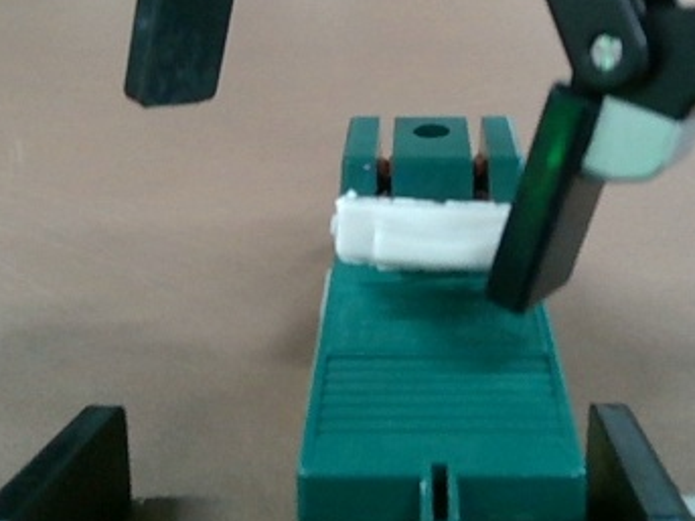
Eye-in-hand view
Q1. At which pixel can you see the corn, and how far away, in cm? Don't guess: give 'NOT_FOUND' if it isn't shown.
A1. NOT_FOUND

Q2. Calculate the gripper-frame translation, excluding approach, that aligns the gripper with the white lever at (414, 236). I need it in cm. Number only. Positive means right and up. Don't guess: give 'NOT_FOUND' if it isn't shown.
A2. [1.1, 4.8]

